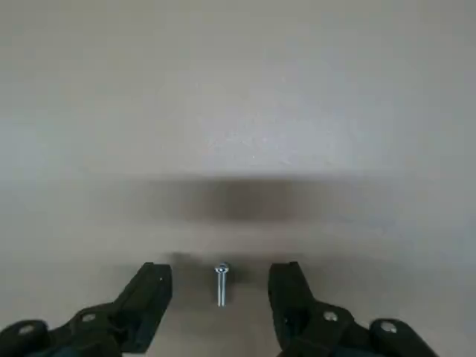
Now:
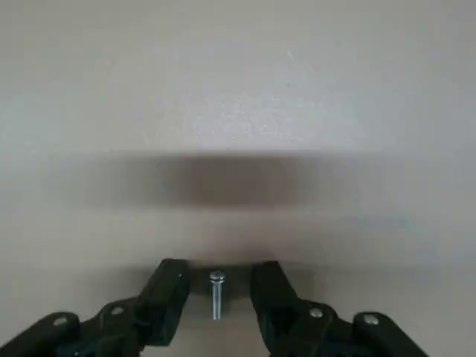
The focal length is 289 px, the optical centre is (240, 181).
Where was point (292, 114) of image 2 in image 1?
[289, 141]
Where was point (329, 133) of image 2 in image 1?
[320, 156]
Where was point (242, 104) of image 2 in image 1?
[247, 132]
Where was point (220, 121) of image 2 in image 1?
[229, 146]
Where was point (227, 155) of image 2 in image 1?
[234, 175]
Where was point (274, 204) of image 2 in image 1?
[274, 217]
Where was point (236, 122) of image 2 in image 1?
[242, 147]
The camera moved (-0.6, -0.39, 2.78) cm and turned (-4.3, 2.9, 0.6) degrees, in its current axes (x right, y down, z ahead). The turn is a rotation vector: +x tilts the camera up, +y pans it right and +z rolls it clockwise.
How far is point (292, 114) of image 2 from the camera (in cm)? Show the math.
Same point in image 1: (289, 141)
Lens distortion: small
Without the rotation = (289, 141) rotated by (4.3, -2.9, -0.6) degrees = (274, 119)
Disparity in x = 274 - 292 = -18 px
Pixels from centre = 274 - 240 = 34 px
Depth = (focal length * move right - pixels from centre * move ahead) / disparity = (289 * (-0.6) - 34 * 2.78) / (-18) = (-173.4 - 94.52) / (-18) = -267.92 / (-18) = 14.9 cm
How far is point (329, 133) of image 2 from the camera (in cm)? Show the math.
Same point in image 1: (320, 156)
Lens distortion: small
Without the rotation = (320, 156) rotated by (4.3, -2.9, -0.6) degrees = (305, 134)
Disparity in x = 305 - 329 = -24 px
Pixels from centre = 305 - 240 = 65 px
Depth = (focal length * move right - pixels from centre * move ahead) / disparity = (289 * (-0.6) - 65 * 2.78) / (-24) = (-173.4 - 180.7) / (-24) = -354.1 / (-24) = 14.8 cm
